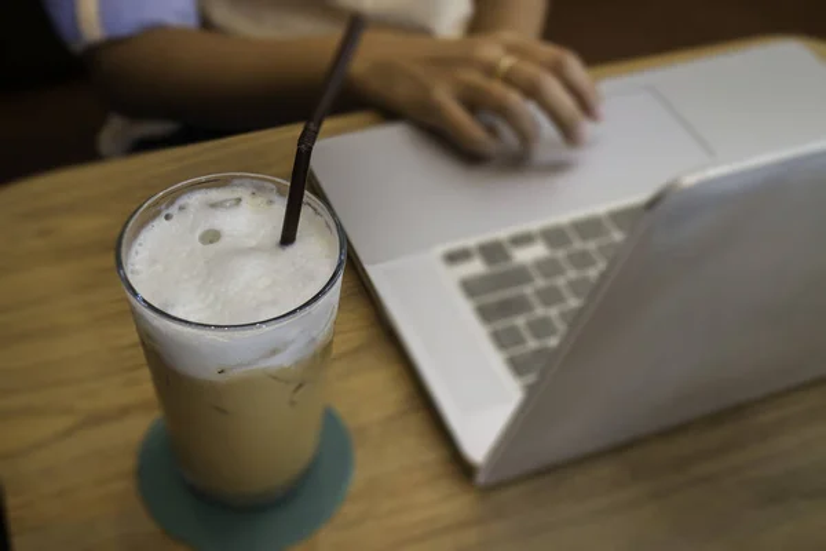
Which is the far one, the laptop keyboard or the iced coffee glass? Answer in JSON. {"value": "laptop keyboard"}
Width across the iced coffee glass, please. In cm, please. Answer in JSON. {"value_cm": 7.9}
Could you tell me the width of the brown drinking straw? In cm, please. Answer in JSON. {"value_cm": 0.6}
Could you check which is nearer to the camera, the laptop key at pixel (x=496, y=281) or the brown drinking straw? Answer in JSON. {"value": "brown drinking straw"}
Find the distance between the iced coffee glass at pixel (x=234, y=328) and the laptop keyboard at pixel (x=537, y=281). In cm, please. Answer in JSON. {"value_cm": 20.7}
